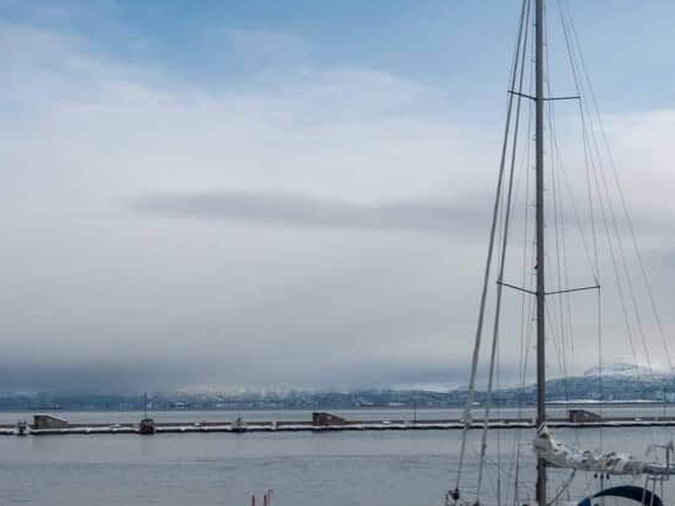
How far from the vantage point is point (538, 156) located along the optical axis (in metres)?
37.2

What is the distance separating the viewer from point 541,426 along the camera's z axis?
35.5 metres

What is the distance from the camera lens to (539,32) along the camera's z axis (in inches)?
1501

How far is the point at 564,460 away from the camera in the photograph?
112 feet

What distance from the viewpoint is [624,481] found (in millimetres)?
77552

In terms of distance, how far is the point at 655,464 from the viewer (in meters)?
30.1

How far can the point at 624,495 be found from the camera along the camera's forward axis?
32469 mm

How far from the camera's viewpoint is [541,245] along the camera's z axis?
119 ft
